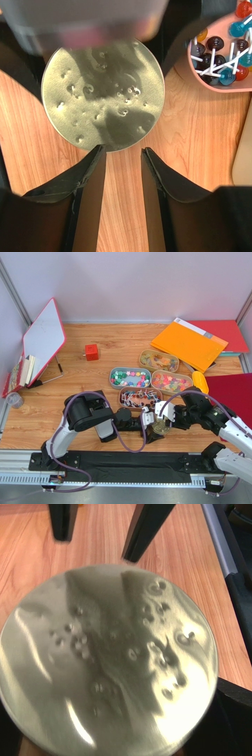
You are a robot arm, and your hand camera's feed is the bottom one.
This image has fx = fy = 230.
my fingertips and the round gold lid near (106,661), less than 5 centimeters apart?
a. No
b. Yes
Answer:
a.
